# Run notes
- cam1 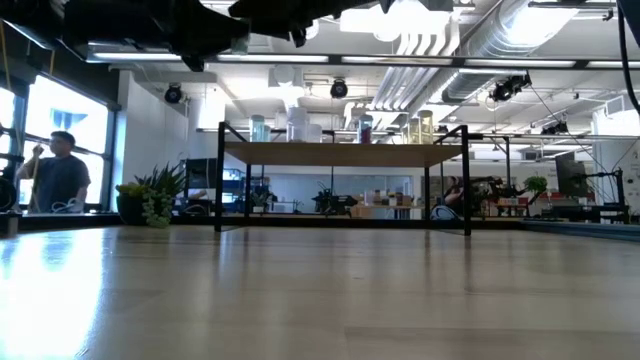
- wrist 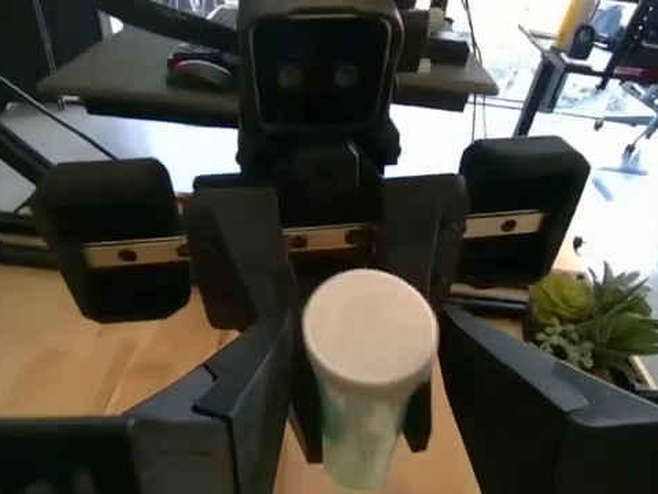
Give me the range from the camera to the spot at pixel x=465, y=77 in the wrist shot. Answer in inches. 30.1in
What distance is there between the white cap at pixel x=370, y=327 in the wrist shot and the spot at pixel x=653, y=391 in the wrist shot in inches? 18.6in
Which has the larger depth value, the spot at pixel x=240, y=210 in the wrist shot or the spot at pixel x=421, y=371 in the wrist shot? the spot at pixel x=240, y=210 in the wrist shot
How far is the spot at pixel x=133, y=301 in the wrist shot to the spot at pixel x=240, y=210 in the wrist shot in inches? 2.5in
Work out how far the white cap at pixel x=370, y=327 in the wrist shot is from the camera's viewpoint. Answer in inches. 3.4in
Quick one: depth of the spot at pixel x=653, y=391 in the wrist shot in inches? 16.7in
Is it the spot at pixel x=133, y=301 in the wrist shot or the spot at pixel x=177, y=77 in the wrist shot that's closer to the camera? the spot at pixel x=133, y=301 in the wrist shot
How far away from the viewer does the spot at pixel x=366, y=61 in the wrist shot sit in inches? 5.7in
